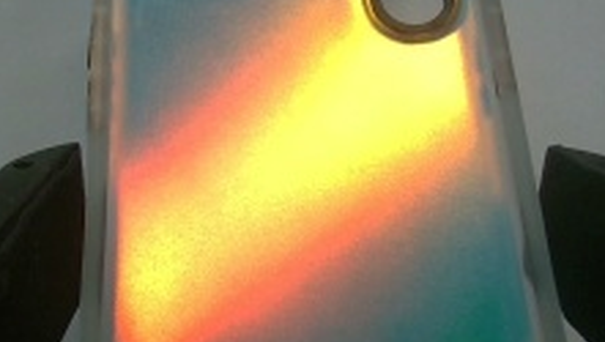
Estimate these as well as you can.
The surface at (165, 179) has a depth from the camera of 0.083 meters.
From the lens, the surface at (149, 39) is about 0.088 meters away.
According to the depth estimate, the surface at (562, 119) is 0.144 meters from the camera.
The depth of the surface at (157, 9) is 0.089 meters.
